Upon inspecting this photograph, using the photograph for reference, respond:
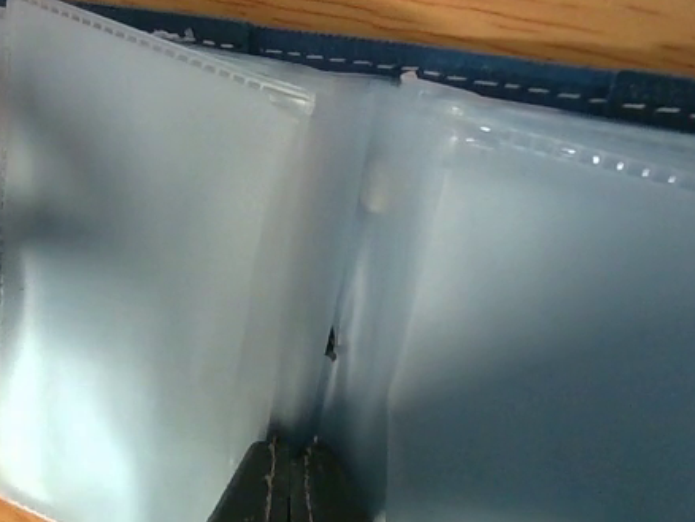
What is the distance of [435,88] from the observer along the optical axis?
2.86 inches

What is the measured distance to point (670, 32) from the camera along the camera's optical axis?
6.5 cm

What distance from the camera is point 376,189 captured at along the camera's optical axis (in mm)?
78

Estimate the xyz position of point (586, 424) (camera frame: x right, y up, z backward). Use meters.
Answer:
(0.027, -0.019, -0.074)

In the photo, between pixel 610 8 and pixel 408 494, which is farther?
pixel 408 494

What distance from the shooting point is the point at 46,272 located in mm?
100

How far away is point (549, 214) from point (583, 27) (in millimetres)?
20

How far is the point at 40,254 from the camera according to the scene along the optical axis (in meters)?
0.100

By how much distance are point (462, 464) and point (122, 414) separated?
5.7 centimetres

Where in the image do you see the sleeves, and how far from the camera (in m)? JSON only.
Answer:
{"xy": [164, 275], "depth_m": 0.090}

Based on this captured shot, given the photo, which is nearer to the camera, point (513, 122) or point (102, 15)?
point (513, 122)

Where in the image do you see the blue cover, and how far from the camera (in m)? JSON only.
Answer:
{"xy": [673, 99], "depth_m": 0.065}

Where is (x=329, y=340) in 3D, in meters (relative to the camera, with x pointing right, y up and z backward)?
(-0.003, -0.011, -0.086)

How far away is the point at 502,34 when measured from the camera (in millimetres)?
71

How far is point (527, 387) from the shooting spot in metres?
0.076

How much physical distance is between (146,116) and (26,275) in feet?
0.131

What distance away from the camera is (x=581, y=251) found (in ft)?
0.227

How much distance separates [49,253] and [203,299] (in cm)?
3.1
